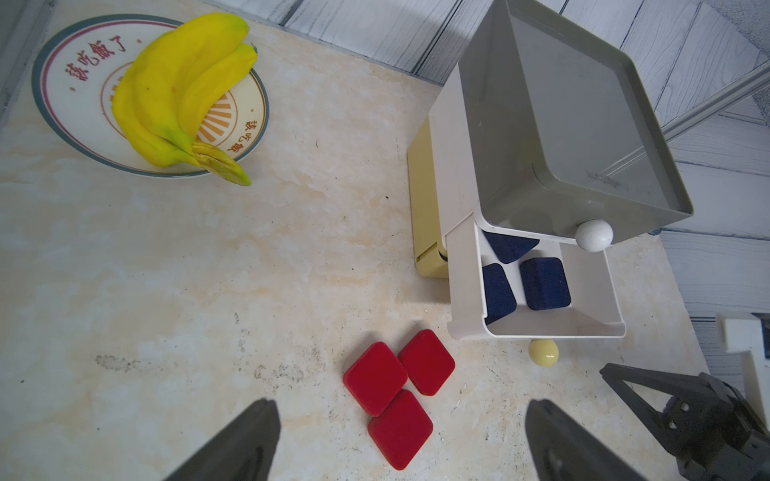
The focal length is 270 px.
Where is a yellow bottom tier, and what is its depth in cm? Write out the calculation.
Location: (422, 200)
Edges: (414, 137), (433, 277)
Size in the image = √((433 - 414)² + (277 - 137)²) = 141 px
True size ≈ 19.9 cm
Depth = focal length · true size / size in the image = 270 · 19.9 / 141 = 38.1 cm
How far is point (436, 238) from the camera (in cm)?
32.3
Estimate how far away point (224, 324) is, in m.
0.27
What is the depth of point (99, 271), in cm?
24.3
